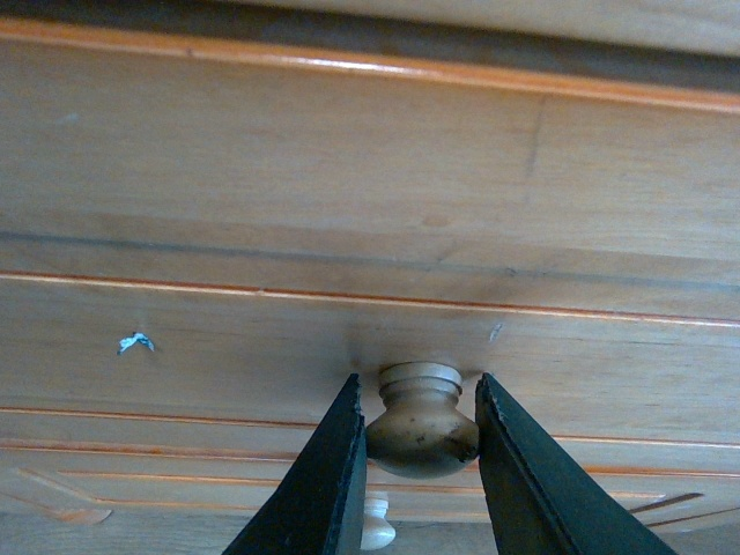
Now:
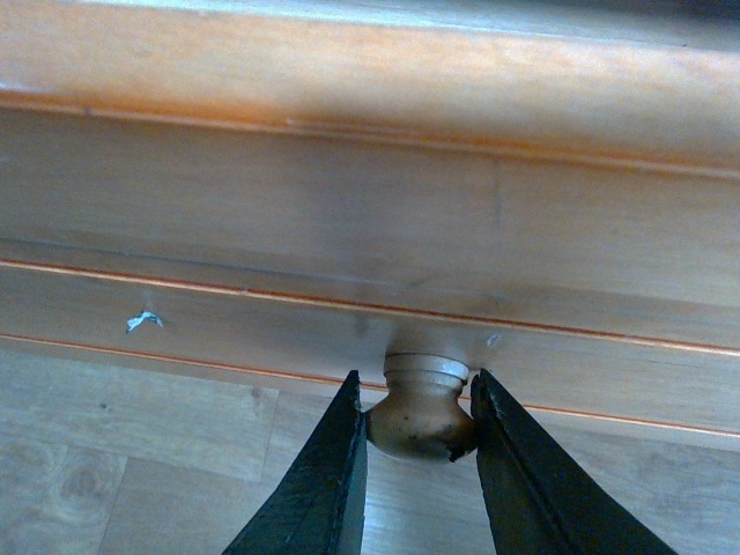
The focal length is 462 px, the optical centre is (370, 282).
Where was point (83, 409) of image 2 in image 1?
out of view
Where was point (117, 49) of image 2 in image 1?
out of view
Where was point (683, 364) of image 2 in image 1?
moved
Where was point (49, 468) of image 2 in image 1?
out of view
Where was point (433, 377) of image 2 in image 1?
moved
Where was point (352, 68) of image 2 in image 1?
out of view
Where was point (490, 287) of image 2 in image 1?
moved
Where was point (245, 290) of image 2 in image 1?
moved
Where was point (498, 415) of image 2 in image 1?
on the gripper
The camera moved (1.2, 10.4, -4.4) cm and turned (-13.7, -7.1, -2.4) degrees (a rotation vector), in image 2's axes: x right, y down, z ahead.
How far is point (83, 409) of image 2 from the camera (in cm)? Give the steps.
Match in image 1: out of view, so can't triangulate
Estimated depth: about 39.8 cm
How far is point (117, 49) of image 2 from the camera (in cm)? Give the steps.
Match in image 1: out of view, so can't triangulate
Estimated depth: about 5.0 cm
